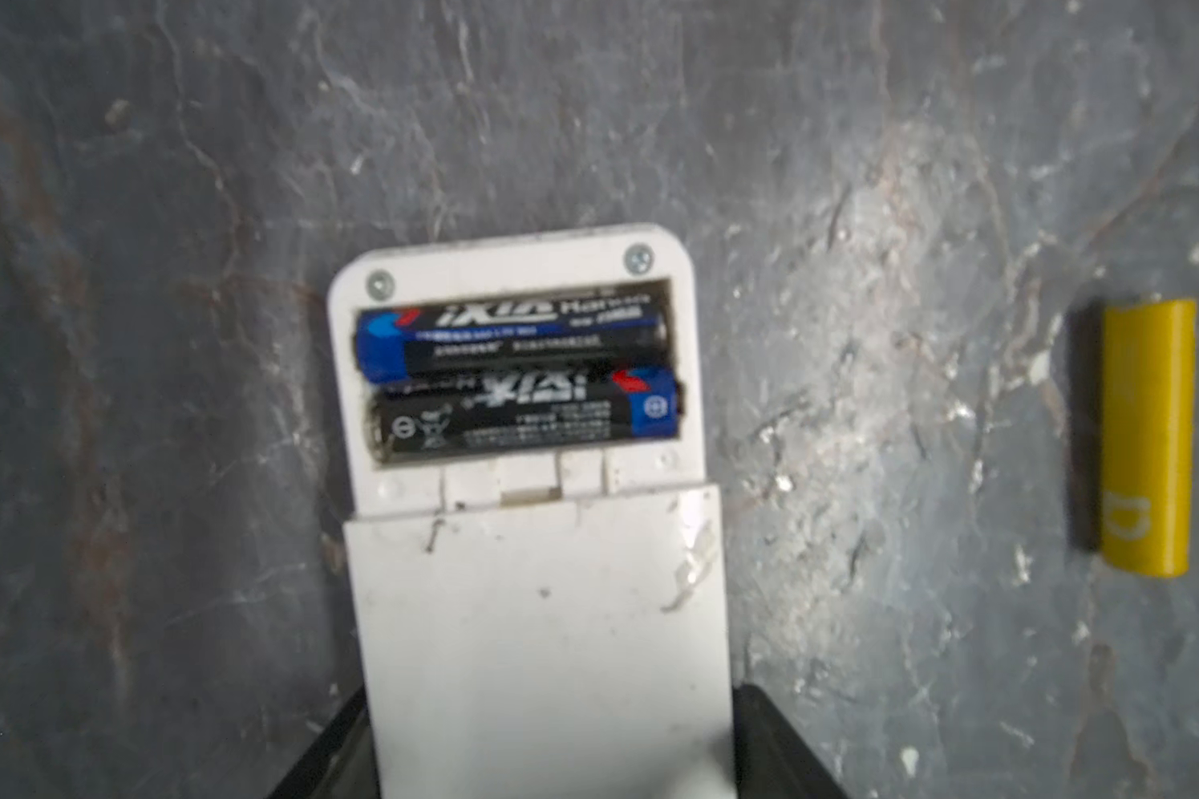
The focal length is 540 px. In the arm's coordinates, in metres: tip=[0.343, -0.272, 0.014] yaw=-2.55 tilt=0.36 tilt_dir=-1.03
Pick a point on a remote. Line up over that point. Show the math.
Remote: at (528, 612)
Going straight down, the gripper lands at: (553, 723)
Offset right in the image ≈ -0.004 m
Offset up in the image ≈ 0.024 m
Image right, in the arm's axes = (cos(yaw), sin(yaw)) = (cos(-2.55), sin(-2.55)) = (-0.830, -0.558)
Image up, in the arm's axes = (-sin(yaw), cos(yaw)) = (0.558, -0.830)
Move = offset right * image right + offset up * image up = -0.004 * (-0.830, -0.558) + 0.024 * (0.558, -0.830) = (0.017, -0.018) m
New position = tip + move = (0.343, -0.272) + (0.017, -0.018) = (0.360, -0.290) m
Distance to move = sqrt(0.017^2 + (-0.018)^2) = 0.025 m
Already lined up (within 0.02 m)? 0.025 >= 0.02, so no
